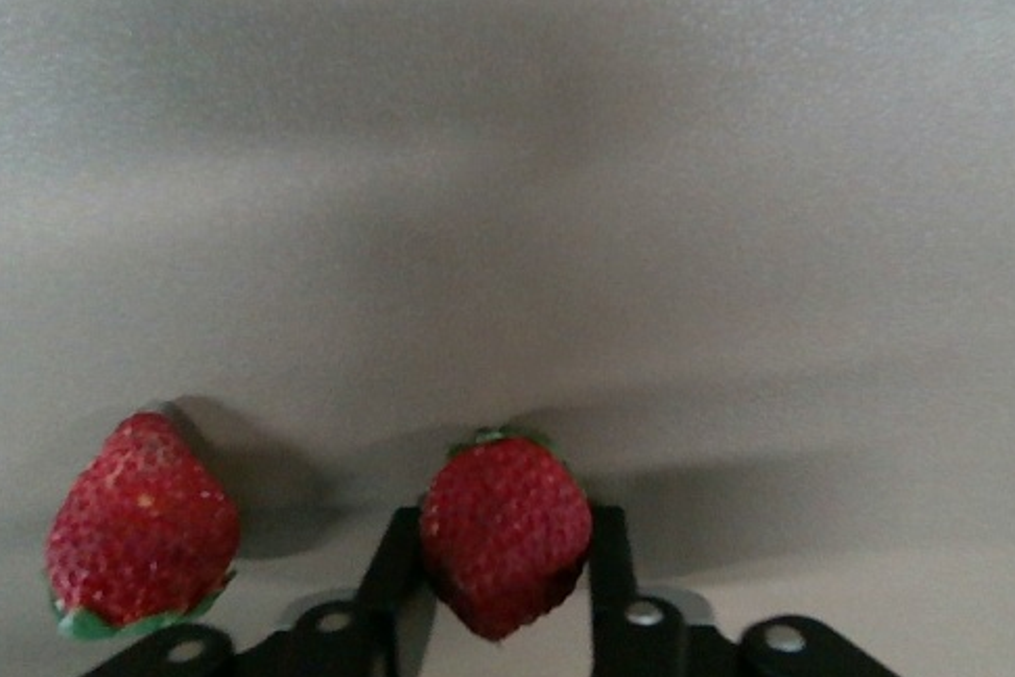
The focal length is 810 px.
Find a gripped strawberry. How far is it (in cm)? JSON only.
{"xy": [504, 544], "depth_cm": 13.7}
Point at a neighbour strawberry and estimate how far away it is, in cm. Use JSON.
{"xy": [143, 517], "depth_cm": 13.8}
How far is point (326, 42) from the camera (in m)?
0.130
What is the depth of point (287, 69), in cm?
13.2
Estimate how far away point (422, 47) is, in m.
0.130
